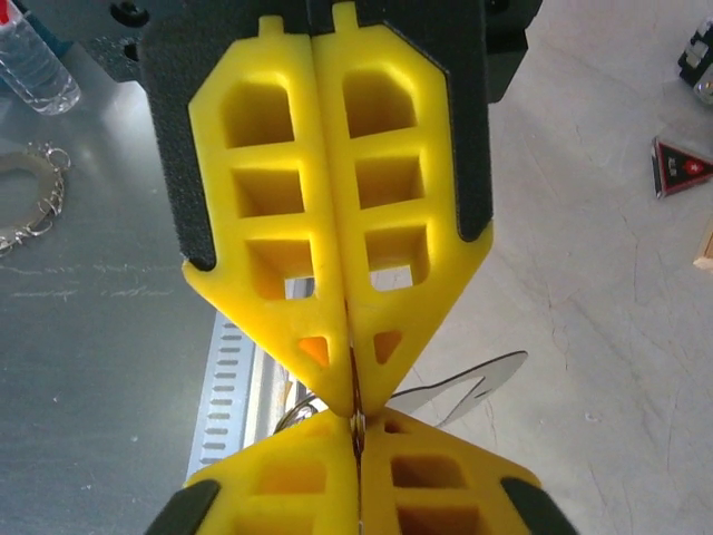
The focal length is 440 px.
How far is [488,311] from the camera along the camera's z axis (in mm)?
364

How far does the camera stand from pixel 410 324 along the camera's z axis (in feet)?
0.236

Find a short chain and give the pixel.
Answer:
(52, 201)

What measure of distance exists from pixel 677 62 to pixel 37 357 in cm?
70.5

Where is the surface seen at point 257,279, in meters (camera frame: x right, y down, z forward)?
(-0.016, 0.002, 0.073)

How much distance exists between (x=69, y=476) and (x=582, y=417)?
39.5 cm

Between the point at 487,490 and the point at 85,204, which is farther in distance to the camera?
the point at 85,204

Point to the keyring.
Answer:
(475, 386)

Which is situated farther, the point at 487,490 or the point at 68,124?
the point at 68,124

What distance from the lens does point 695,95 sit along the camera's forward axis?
1.447 ft

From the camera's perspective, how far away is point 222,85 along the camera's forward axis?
65 mm

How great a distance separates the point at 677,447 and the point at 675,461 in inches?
0.40

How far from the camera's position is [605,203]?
1.301 feet

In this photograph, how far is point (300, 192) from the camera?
73 mm

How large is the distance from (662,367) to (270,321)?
361 millimetres

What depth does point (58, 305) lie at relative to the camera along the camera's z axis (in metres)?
0.415

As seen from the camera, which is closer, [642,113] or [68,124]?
[642,113]

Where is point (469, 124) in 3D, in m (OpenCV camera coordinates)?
(0.018, -0.022, 0.067)

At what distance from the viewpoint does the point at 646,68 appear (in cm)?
46.7
